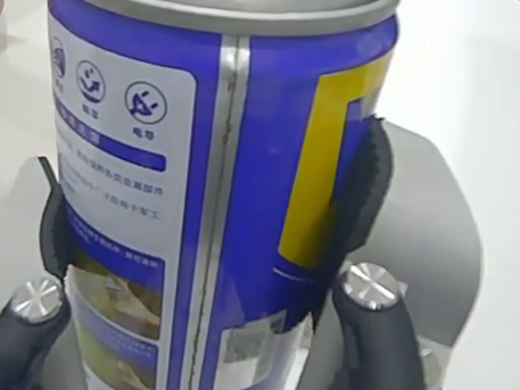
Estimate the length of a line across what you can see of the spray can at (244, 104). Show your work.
Actual size ≈ 5.6 cm
Edge pixels: (54, 104), (377, 104)
Size in pixels = 377 - 54 = 323 px
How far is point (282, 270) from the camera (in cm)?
10.2
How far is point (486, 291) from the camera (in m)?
0.246
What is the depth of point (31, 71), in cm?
34.7
